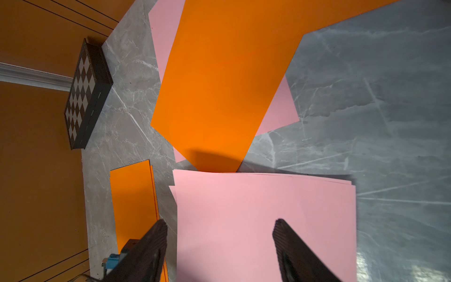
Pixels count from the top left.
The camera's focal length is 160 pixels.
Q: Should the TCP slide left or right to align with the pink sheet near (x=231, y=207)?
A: Right for the pink sheet near (x=231, y=207).
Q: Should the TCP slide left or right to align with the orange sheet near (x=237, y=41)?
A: Right for the orange sheet near (x=237, y=41).
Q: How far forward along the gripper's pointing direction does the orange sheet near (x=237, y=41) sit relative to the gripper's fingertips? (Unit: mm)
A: Looks like 181 mm.
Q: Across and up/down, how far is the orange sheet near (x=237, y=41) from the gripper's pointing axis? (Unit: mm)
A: It's 20 mm to the right and 101 mm up in the gripper's frame.
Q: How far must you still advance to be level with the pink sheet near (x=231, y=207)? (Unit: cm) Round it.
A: 9 cm along the approach axis.
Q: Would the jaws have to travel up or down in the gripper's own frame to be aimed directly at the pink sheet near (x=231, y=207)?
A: In the gripper's frame, the vertical direction toward the pink sheet near (x=231, y=207) is down.
